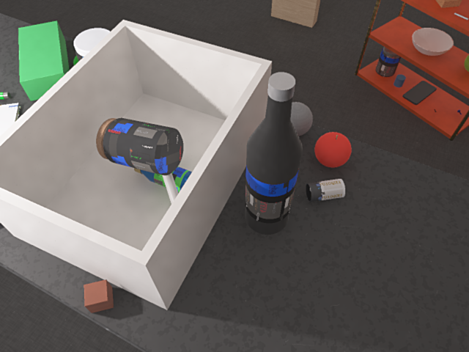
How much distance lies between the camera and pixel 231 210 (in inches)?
27.20

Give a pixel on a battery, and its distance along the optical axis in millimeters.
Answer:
[325,190], 677 millimeters

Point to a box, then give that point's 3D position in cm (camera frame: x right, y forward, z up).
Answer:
(42,58), at (-42.0, 85.6, 25.7)

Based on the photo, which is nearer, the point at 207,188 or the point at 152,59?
the point at 207,188

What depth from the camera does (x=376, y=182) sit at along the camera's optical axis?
722 millimetres

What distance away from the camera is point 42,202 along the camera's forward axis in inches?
26.85

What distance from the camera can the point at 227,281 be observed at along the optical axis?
0.616 metres

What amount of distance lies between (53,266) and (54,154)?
0.615ft

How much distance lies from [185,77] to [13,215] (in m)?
0.392

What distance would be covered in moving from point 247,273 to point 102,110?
0.412m

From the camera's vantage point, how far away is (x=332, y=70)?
182.5 centimetres

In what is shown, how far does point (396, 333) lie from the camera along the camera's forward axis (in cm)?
56.9

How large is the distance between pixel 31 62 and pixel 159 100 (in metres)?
0.288

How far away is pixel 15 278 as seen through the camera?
1254 millimetres

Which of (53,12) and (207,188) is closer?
(207,188)

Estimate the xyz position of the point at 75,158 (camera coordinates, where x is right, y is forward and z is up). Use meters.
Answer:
(-0.294, 0.726, 0.032)

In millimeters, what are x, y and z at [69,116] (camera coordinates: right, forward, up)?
(-283, 671, 102)

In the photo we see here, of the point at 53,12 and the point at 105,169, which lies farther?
the point at 53,12

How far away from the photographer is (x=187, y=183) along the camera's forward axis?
519 millimetres
